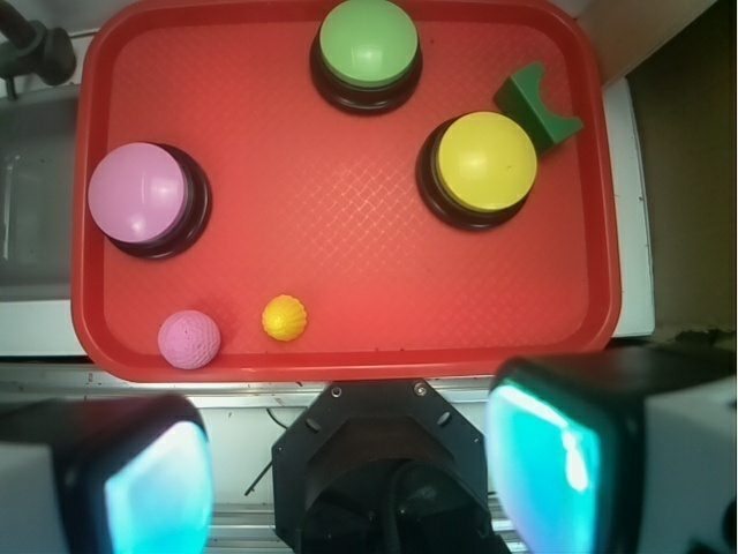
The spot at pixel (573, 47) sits 30 cm from the camera.
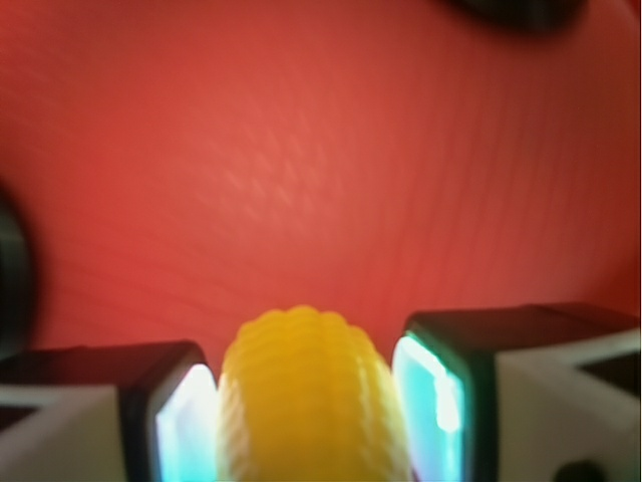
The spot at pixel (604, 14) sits 12 cm from the camera.
